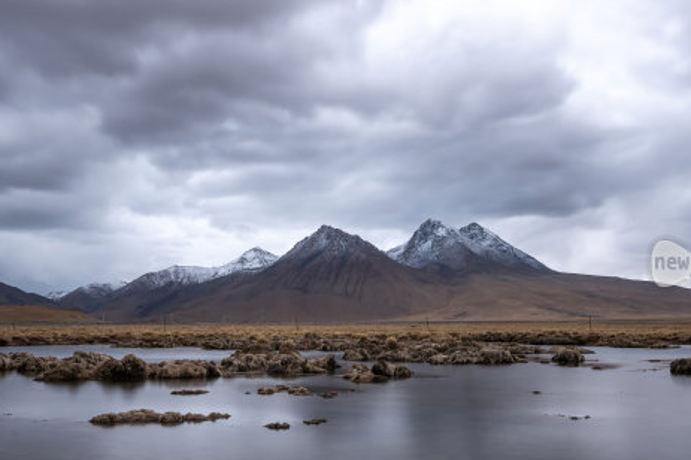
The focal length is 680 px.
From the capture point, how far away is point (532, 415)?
53.3 ft

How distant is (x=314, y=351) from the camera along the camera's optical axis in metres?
47.6

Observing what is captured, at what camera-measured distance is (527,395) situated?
67.8 ft

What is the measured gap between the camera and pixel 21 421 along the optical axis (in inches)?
637

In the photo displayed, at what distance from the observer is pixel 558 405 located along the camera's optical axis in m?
18.3

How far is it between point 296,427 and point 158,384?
38.9ft

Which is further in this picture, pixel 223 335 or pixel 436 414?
pixel 223 335

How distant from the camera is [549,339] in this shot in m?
62.4

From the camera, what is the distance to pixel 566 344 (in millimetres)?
58434

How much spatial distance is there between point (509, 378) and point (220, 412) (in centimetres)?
1346

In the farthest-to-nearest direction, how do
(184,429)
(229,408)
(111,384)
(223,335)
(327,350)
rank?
(223,335) > (327,350) > (111,384) > (229,408) > (184,429)

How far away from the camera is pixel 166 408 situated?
1805 cm

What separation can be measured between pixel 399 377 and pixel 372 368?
4.23 feet

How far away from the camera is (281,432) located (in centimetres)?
1410

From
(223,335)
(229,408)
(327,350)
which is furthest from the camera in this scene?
(223,335)

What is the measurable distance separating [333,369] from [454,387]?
8.04m

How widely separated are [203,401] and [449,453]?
385 inches

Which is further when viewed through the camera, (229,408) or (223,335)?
(223,335)

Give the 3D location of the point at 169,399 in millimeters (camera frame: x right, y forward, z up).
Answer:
(-5148, 20104, -5040)

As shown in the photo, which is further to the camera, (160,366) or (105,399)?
(160,366)

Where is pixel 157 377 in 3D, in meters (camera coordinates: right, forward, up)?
(-7.35, 26.96, -5.86)

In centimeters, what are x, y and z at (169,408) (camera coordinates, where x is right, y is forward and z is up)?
(-463, 1805, -476)

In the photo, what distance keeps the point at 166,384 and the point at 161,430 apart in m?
10.9
